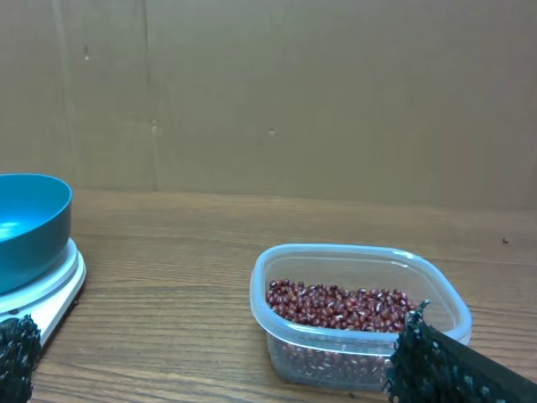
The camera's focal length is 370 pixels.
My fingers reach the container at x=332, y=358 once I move 79 millimeters right, 136 millimeters down and 120 millimeters forward.
